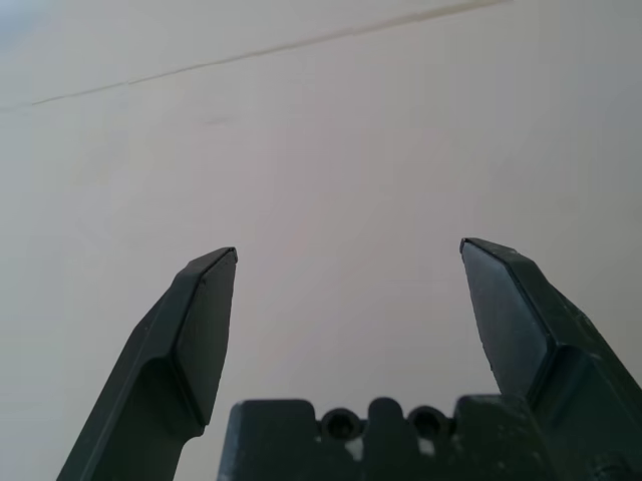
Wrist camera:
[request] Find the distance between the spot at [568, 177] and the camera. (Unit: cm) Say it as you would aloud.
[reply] twenty-one centimetres
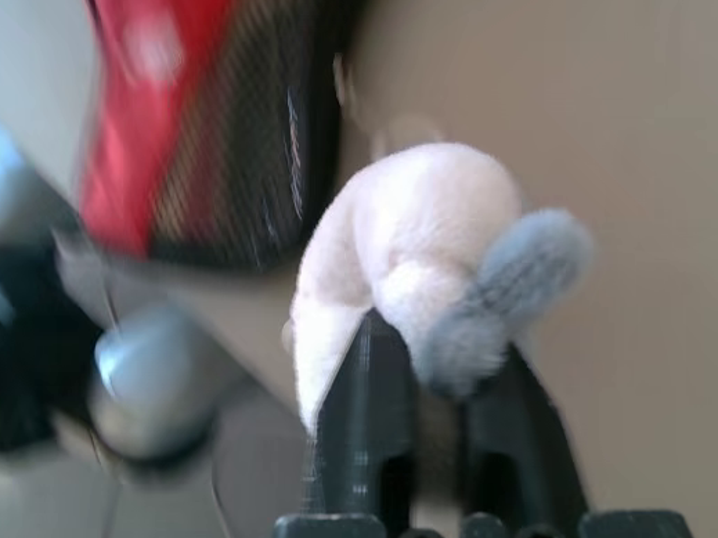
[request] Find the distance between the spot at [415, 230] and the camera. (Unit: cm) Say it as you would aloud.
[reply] ten centimetres
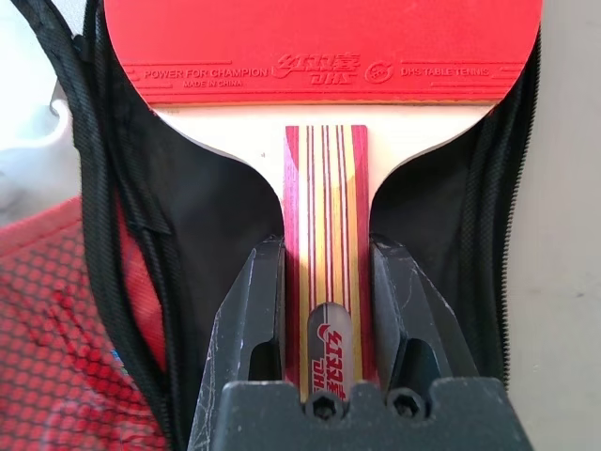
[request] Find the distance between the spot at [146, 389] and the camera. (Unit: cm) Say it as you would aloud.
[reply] twelve centimetres
